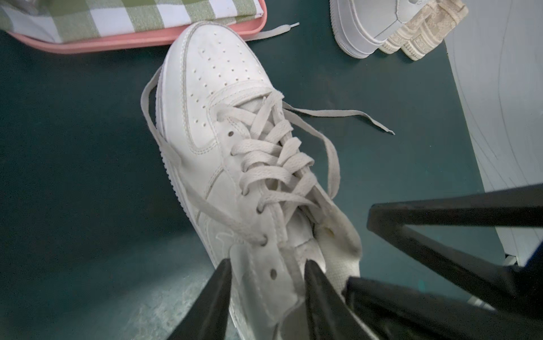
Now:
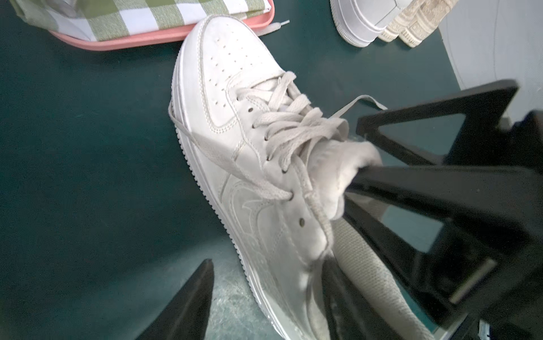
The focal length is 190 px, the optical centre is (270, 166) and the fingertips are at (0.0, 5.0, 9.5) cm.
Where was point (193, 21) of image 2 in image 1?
[174, 25]
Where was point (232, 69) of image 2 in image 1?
[216, 85]
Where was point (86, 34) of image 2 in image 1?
[50, 35]
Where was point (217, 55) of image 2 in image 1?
[200, 68]
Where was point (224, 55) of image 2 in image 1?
[209, 68]
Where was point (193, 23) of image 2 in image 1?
[176, 28]
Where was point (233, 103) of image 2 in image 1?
[213, 124]
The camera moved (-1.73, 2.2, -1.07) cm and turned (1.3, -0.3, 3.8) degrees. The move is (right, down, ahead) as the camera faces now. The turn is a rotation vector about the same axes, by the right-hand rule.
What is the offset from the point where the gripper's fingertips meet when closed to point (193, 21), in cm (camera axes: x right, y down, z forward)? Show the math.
In image 1: (174, 25)
Lens distortion: small
Corrected for the turn = (174, 25) rotated by (-1.3, 0.3, -3.8) degrees = (168, 38)
Disparity in x = 168 - 193 = -25 px
Pixels from centre = 168 - 270 = -102 px
Depth = (focal length * move right - pixels from centre * move ahead) / disparity = (190 * (-1.73) - (-102) * (-1.07)) / (-25) = (-328.7 - 109.14) / (-25) = -437.84 / (-25) = 17.5 cm
Right of the camera: about -7.1 cm
Down from the camera: about -12.5 cm
Offset = (right, down, depth) - fingertips = (-7.1, -12.5, 17.5) - (0.0, 5.0, 9.5) = (-7.1, -17.5, 8.0) cm
Between the fingers? no
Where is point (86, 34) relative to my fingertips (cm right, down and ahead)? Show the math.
In image 1: (50, 35)
Lens distortion: small
Corrected for the turn = (50, 35) rotated by (-1.3, 0.3, -3.8) degrees = (48, 56)
Disparity in x = 48 - 86 = -38 px
Pixels from centre = 48 - 270 = -222 px
Depth = (focal length * move right - pixels from centre * move ahead) / disparity = (190 * (-1.73) - (-222) * (-1.07)) / (-38) = (-328.7 - 237.54) / (-38) = -566.24 / (-38) = 14.9 cm
Right of the camera: about -14.5 cm
Down from the camera: about -9.7 cm
Offset = (right, down, depth) - fingertips = (-14.5, -9.7, 14.9) - (0.0, 5.0, 9.5) = (-14.5, -14.7, 5.4) cm
Between the fingers? no
